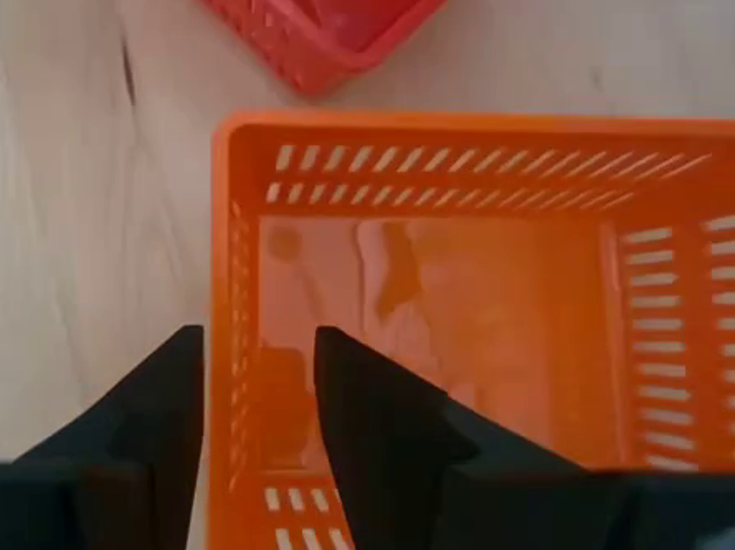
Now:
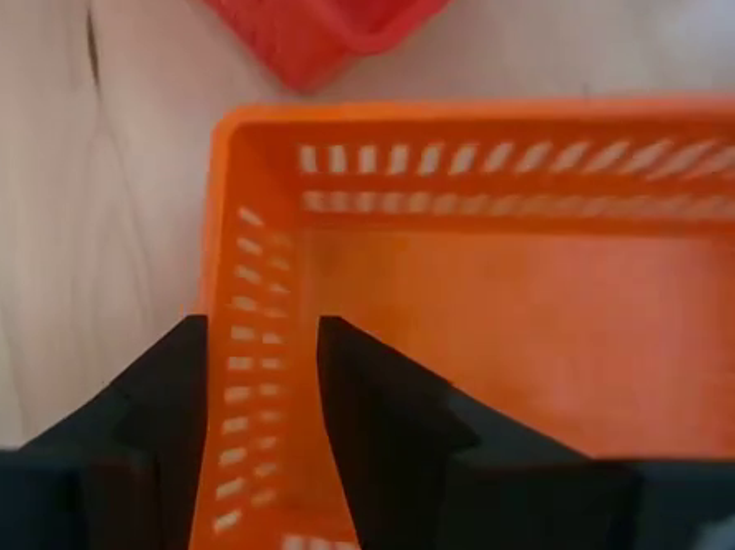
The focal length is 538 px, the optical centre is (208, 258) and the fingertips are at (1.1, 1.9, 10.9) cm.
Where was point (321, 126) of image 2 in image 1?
[310, 129]
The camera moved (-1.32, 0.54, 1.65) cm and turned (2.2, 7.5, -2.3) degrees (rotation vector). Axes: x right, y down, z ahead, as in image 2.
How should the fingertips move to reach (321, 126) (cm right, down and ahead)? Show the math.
Match in image 1: (310, 129)
Lens distortion: small
Without the rotation = (310, 129) rotated by (-2.2, -7.5, 2.3) degrees = (242, 155)
Shift in x = 242 - 321 = -79 px
Pixels from centre = 242 - 208 = 34 px
Depth = (focal length * move right - pixels from centre * move ahead) / shift = (538 * (-1.32) - 34 * 1.65) / (-79) = (-710.16 - 56.1) / (-79) = -766.26 / (-79) = 9.7 cm
Right of the camera = (x - centre x) * depth / focal length = (321 - 208) * 9.7 / 538 = 2.0 cm
Down from the camera = (y - centre y) * depth / focal length = (126 - 258) * 9.7 / 538 = -2.4 cm
From the fingertips = (right, down, depth) - fingertips = (2.0, -2.4, 9.7) - (1.1, 1.9, 10.9) = (0.9, -4.3, -1.2) cm
Between the fingers? no
